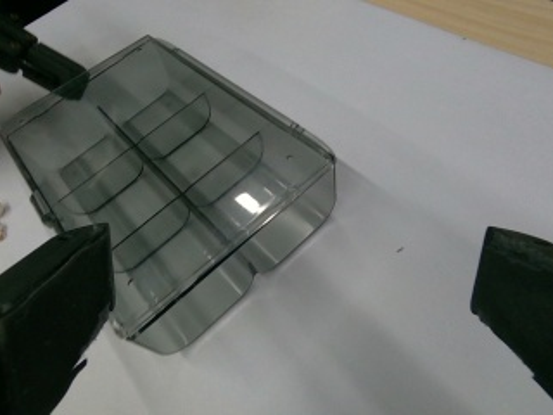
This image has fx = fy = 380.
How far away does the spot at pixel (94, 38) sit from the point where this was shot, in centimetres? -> 37.6 centimetres
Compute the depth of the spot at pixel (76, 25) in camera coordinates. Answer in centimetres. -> 40.0 centimetres
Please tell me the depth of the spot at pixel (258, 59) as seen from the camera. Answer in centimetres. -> 30.8 centimetres
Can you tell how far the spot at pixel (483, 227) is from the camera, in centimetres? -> 20.0 centimetres
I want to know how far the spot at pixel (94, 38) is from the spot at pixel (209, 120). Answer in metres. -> 0.205 metres
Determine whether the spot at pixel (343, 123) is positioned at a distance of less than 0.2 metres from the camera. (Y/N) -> N
